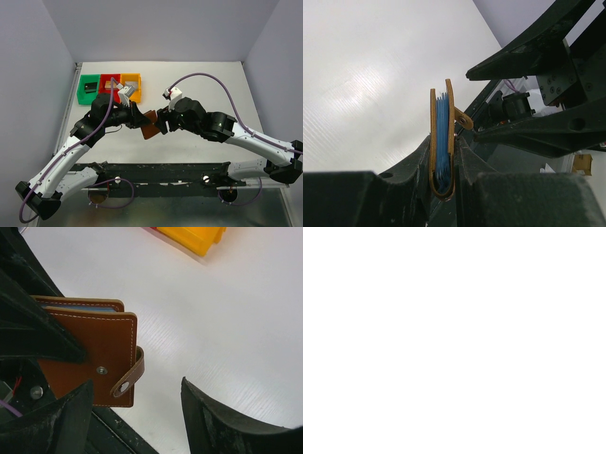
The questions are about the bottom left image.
**Left or right of the gripper: the orange bin at <193, 237>? Tell me briefly.**
Pretty sure it's right.

**Ignoring left-right and up-down, how far ahead of the fingers along the gripper's axis is the card holder at <101, 357>? No need to be exact. Tell me briefly.**
Still 0.02 meters.

